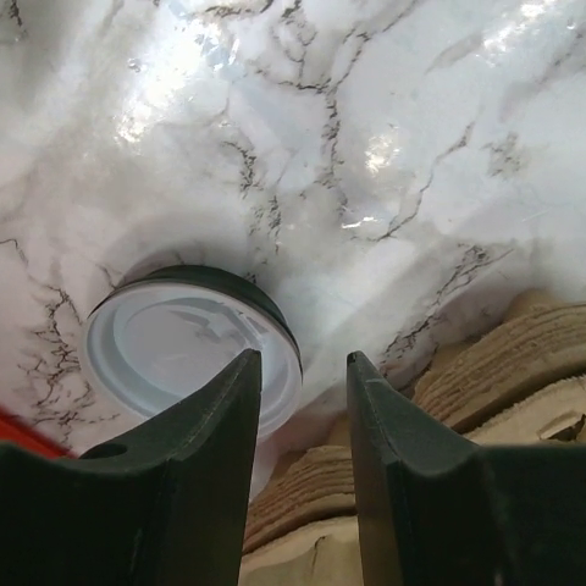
Looking down from my wrist, is the white lid at x=158, y=341 off to my left? Write 1 for yes and 0 for no. 1
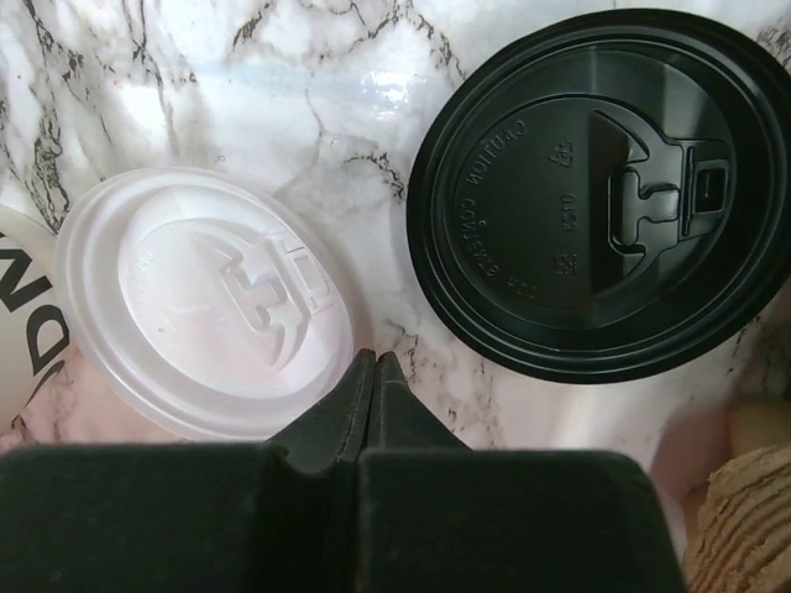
Looking down from my wrist, is the white lid at x=199, y=295 off to my left? Write 1 for yes and 0 for no. 1
